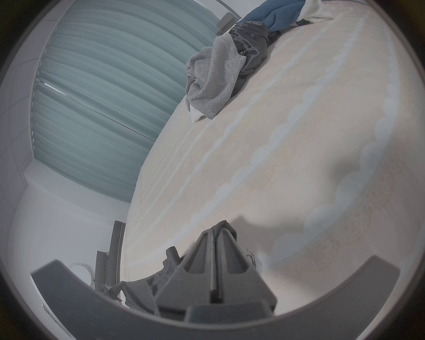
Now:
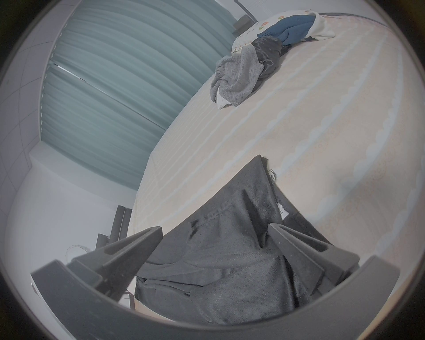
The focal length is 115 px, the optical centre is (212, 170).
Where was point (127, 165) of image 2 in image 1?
[120, 180]
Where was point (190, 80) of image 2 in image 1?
[176, 87]
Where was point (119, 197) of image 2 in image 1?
[115, 212]
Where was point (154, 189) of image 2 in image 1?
[138, 215]
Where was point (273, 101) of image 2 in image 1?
[262, 108]
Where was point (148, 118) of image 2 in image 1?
[136, 131]
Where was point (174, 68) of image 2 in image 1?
[158, 76]
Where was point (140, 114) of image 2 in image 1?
[128, 127]
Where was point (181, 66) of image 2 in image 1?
[166, 74]
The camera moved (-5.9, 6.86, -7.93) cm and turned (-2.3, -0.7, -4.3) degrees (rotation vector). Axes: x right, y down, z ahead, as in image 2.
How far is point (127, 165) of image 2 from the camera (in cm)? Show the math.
In image 1: (120, 180)
Lens distortion: too large to triangulate
Estimated depth ≈ 177.9 cm
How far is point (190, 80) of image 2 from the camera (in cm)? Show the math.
In image 1: (176, 87)
Lens distortion: too large to triangulate
Estimated depth ≈ 113.6 cm
